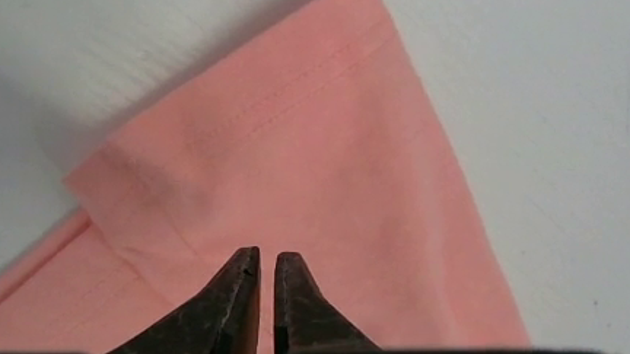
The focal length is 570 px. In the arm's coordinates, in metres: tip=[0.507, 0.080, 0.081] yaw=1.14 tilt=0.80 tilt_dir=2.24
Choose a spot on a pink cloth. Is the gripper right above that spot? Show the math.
Pink cloth: pixel (306, 146)
Going straight down, the gripper lands at: (212, 224)
Offset right in the image ≈ 0.035 m
Offset up in the image ≈ 0.025 m
Image right, in the arm's axes = (cos(yaw), sin(yaw)) = (cos(1.14), sin(1.14)) = (0.418, 0.909)
Image up, in the arm's axes = (-sin(yaw), cos(yaw)) = (-0.909, 0.418)
Move = offset right * image right + offset up * image up = 0.035 * (0.418, 0.909) + 0.025 * (-0.909, 0.418) = (-0.008, 0.042) m
Goal = tip + move = (0.507, 0.080) + (-0.008, 0.042) = (0.499, 0.122) m
Distance to move = sqrt((-0.008)^2 + 0.042^2) = 0.043 m
Lined up (within 0.02 m)? 0.043 >= 0.02, so no
